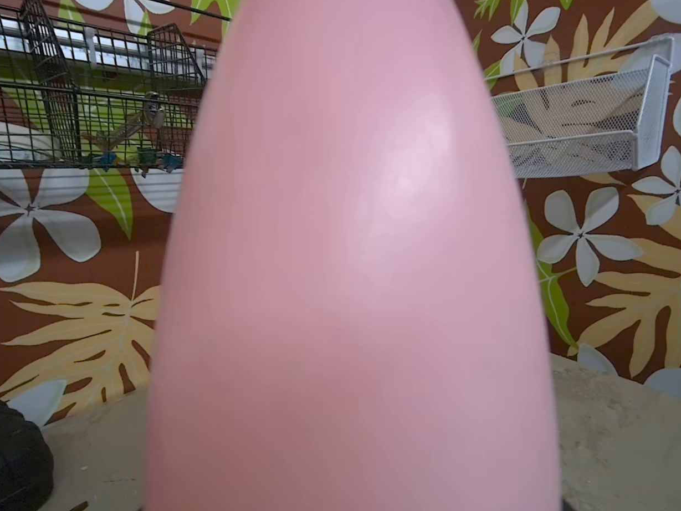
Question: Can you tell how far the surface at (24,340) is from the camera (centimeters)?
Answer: 44.0cm

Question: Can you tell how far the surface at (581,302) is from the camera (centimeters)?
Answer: 59.7cm

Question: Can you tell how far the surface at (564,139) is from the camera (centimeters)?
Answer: 51.6cm

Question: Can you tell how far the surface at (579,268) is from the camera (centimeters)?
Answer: 59.2cm

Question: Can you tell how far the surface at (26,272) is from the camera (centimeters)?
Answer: 43.4cm

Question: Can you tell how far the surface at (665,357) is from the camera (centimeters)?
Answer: 52.6cm

